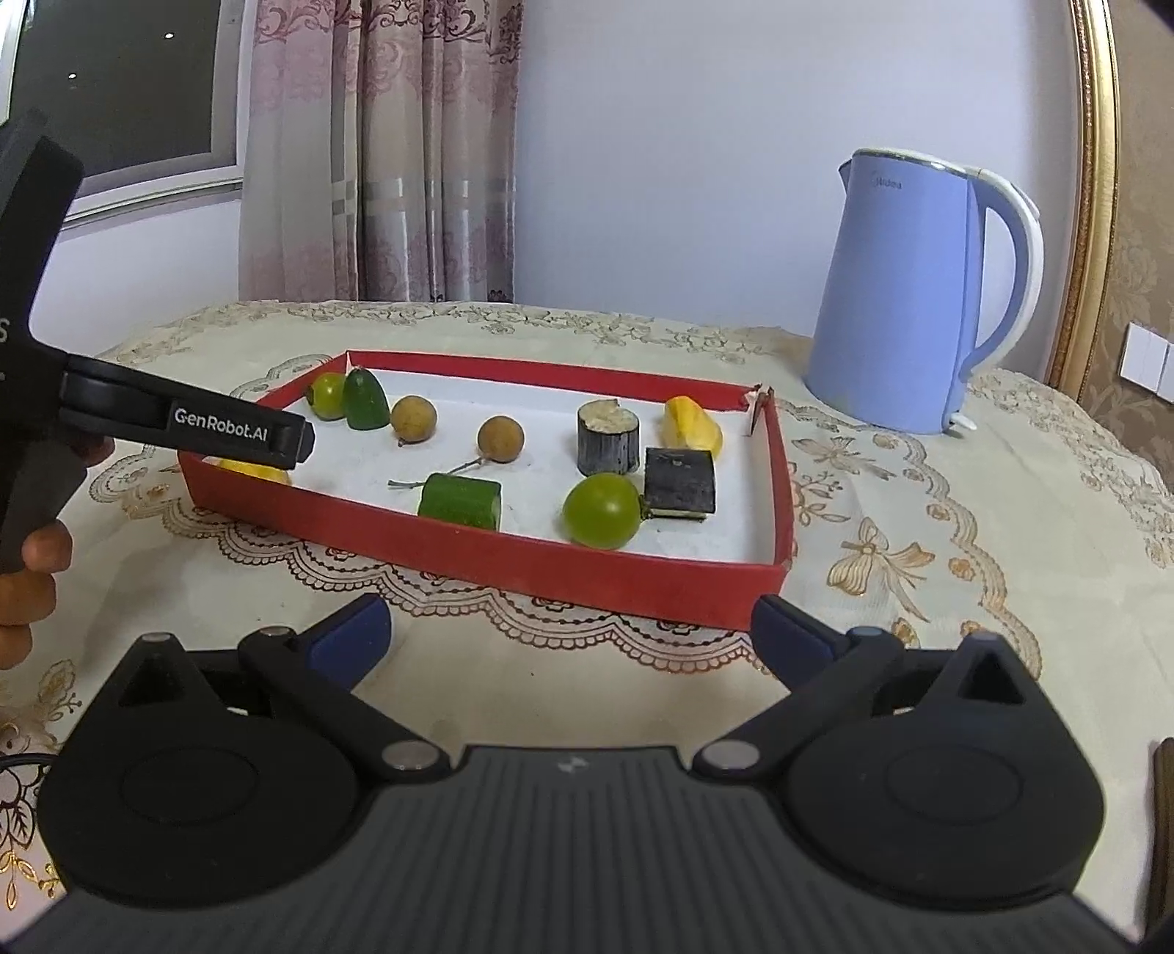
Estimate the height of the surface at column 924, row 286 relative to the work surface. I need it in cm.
11.9

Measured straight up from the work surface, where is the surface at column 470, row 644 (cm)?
0.0

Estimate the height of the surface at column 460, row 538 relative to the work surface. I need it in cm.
3.0

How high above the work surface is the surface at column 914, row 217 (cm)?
17.3

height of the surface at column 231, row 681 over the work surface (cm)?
9.0

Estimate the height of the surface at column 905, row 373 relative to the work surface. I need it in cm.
4.5

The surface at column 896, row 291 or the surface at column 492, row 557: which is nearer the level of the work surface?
surface at column 492, row 557

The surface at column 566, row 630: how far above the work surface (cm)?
0.0

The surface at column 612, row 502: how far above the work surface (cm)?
2.9

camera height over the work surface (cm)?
16.3

